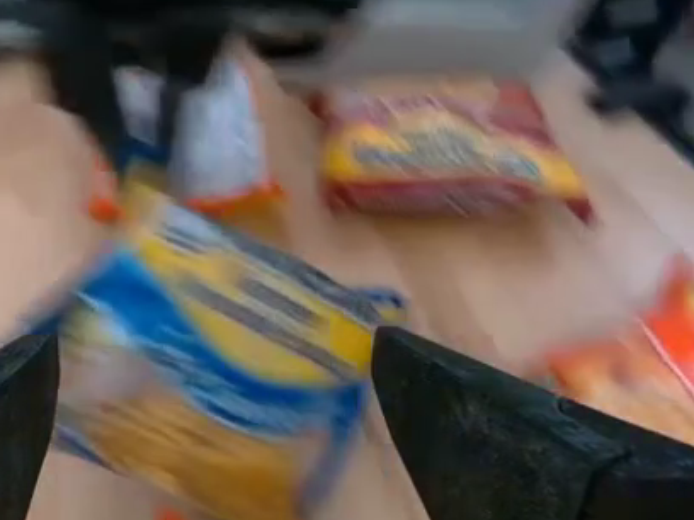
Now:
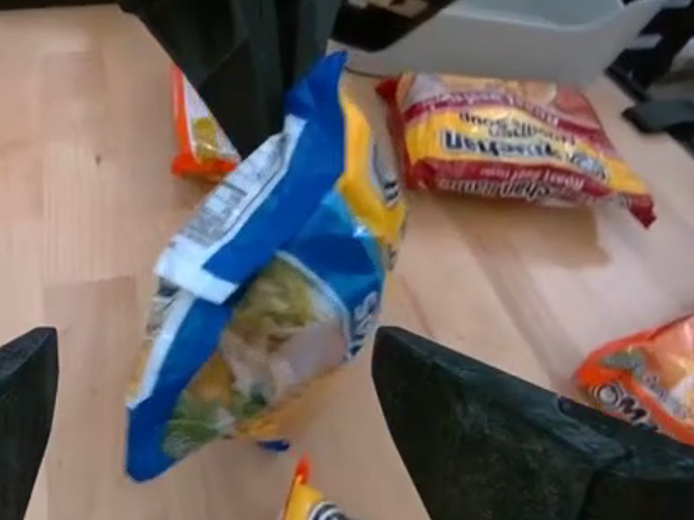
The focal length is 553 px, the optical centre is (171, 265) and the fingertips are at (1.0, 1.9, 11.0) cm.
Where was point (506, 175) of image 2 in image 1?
[427, 189]
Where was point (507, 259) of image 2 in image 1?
[442, 272]
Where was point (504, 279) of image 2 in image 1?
[439, 294]
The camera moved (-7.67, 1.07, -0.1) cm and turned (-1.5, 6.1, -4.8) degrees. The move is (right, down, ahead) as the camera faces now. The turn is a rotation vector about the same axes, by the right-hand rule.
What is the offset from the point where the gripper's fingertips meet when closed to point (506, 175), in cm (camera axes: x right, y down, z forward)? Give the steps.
In image 1: (427, 189)
Lens distortion: small
With the camera's turn undone = (427, 189) rotated by (1.5, -6.1, 4.8) degrees = (365, 196)
Shift in x = 365 - 506 = -141 px
Pixels from centre = 365 - 171 = 194 px
Depth = (focal length * move right - pixels from centre * move ahead) / shift = (553 * (-7.67) - 194 * (-0.1)) / (-141) = (-4241.51 - (-19.4)) / (-141) = -4222.11 / (-141) = 29.9 cm
Right of the camera ≈ 18.3 cm
Down from the camera ≈ -4.9 cm
Offset = (right, down, depth) - fingertips = (18.3, -4.9, 29.9) - (1.0, 1.9, 11.0) = (17.3, -6.8, 18.9) cm
Between the fingers? no
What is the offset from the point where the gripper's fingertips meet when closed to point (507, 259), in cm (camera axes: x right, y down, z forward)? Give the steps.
In image 1: (442, 272)
Lens distortion: small
With the camera's turn undone = (442, 272) rotated by (1.5, -6.1, 4.8) degrees = (371, 277)
Shift in x = 371 - 507 = -136 px
Pixels from centre = 371 - 171 = 200 px
Depth = (focal length * move right - pixels from centre * move ahead) / shift = (553 * (-7.67) - 200 * (-0.1)) / (-136) = (-4241.51 - (-20)) / (-136) = -4221.51 / (-136) = 31.0 cm
Right of the camera ≈ 19.1 cm
Down from the camera ≈ -0.3 cm
Offset = (right, down, depth) - fingertips = (19.1, -0.3, 31.0) - (1.0, 1.9, 11.0) = (18.1, -2.2, 20.0) cm
Between the fingers? no
